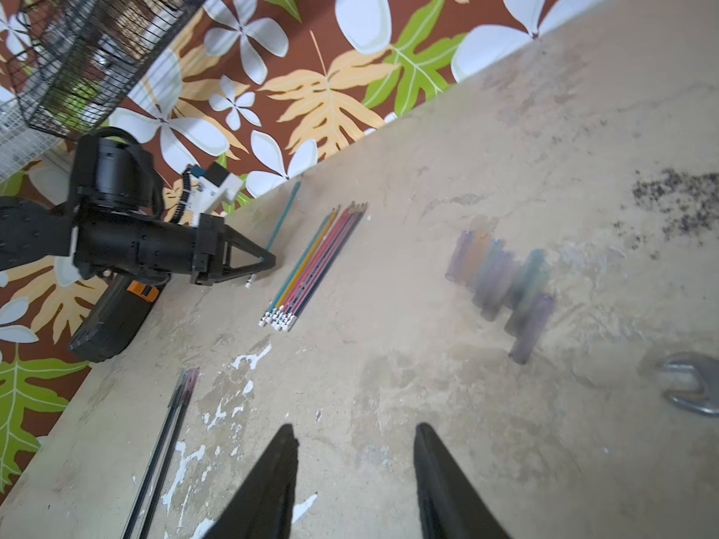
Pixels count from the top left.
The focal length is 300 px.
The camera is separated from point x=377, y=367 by 25.3 centimeters.
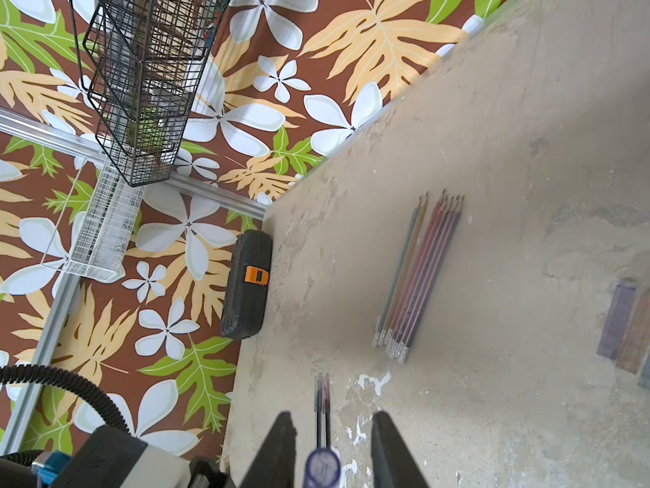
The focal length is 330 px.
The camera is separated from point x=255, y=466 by 7.2 centimeters.
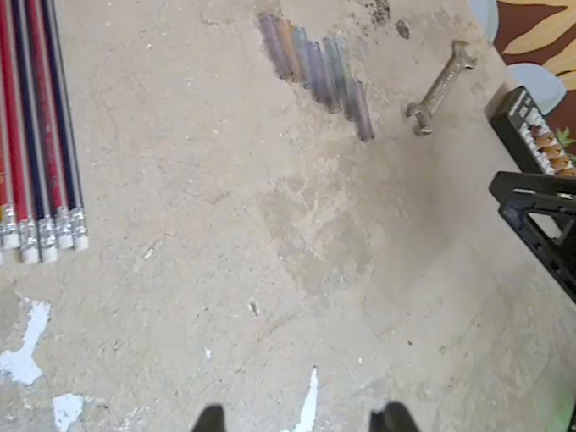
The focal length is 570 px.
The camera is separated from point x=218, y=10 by 39.3 centimeters.
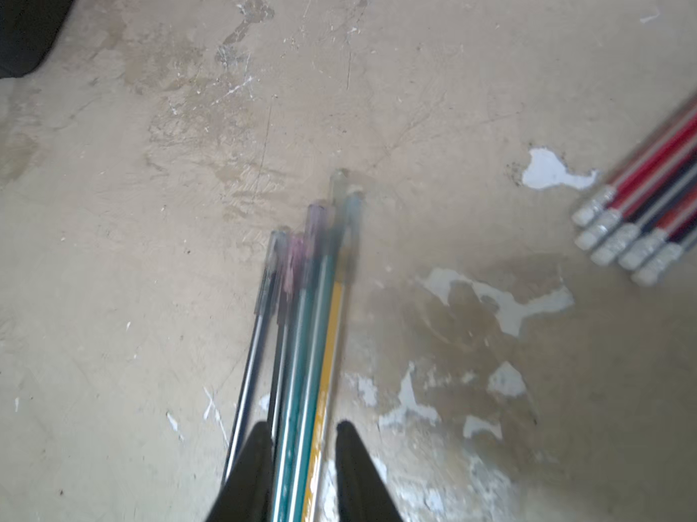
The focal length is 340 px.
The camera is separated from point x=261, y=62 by 23.2 centimeters.
